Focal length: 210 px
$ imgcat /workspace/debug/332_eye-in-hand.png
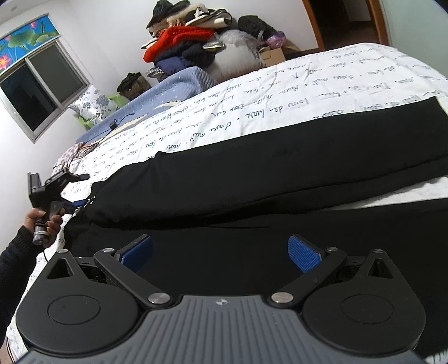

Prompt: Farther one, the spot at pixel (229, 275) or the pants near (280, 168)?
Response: pants near (280, 168)

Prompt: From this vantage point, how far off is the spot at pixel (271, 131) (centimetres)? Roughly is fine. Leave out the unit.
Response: 30

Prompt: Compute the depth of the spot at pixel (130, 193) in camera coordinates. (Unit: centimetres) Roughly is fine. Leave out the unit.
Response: 35

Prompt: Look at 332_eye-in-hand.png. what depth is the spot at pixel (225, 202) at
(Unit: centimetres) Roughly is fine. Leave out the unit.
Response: 24

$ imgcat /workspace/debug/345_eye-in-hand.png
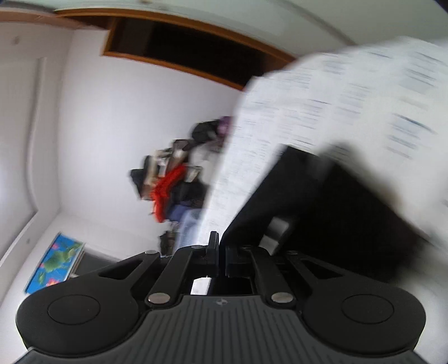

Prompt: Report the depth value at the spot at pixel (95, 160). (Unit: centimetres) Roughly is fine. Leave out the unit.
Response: 263

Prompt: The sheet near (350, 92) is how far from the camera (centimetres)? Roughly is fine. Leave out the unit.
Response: 16

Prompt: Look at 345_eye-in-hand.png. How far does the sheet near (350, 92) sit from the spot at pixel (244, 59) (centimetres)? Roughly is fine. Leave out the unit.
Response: 369

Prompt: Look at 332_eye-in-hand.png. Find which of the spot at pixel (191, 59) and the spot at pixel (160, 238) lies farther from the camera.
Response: spot at pixel (191, 59)

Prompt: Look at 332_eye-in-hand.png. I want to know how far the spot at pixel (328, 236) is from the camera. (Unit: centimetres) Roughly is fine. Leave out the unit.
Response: 17

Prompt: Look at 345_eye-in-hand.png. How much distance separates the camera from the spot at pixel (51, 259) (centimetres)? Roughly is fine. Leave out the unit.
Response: 226

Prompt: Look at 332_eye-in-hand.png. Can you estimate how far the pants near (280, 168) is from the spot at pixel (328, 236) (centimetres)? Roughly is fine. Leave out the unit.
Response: 10

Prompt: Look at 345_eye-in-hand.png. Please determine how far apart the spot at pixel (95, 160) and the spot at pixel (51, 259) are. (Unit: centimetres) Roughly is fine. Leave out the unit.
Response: 172

